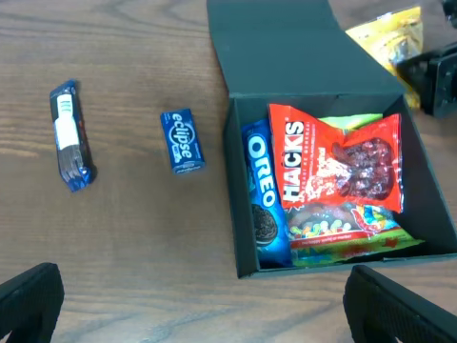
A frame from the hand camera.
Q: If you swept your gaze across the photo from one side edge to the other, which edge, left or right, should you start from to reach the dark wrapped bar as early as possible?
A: left
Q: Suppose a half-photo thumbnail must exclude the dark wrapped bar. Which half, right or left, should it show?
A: right
